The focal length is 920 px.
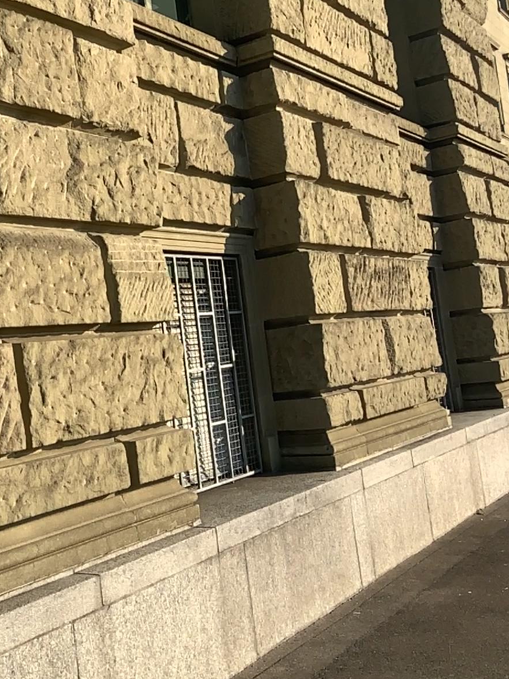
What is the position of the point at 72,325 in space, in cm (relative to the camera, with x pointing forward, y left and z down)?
(414, 82, -6)

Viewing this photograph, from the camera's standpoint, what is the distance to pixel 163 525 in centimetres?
454

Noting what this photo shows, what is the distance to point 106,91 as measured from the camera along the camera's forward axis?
4763 millimetres

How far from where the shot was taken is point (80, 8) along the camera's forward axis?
15.1 feet

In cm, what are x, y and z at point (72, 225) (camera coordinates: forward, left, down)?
(425, 85, -53)

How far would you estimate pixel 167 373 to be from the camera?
188 inches

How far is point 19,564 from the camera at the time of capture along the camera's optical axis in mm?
3724

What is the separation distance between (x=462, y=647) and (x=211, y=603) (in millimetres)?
1213

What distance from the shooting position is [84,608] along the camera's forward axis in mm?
3795

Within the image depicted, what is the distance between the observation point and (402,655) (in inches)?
179

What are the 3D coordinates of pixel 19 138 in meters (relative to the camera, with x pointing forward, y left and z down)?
(4.05, 1.05, -0.90)

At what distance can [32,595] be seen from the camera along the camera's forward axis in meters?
3.62

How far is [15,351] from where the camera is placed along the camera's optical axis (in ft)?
12.5
